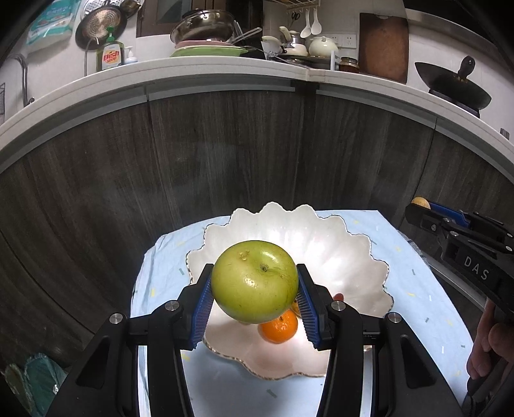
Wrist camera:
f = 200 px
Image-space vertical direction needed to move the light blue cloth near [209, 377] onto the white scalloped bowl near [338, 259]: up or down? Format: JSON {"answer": "up"}
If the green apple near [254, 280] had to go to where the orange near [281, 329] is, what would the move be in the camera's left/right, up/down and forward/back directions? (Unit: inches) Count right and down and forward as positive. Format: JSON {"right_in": 1.2, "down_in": 4.0, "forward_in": 4.7}
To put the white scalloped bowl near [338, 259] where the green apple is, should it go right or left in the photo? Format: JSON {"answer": "left"}
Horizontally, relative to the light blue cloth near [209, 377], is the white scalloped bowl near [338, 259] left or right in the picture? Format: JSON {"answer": "right"}
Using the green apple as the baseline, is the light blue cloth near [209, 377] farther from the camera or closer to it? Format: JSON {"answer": "farther"}
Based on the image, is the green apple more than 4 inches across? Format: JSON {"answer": false}
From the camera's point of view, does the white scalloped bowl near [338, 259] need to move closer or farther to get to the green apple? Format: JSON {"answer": "closer"}
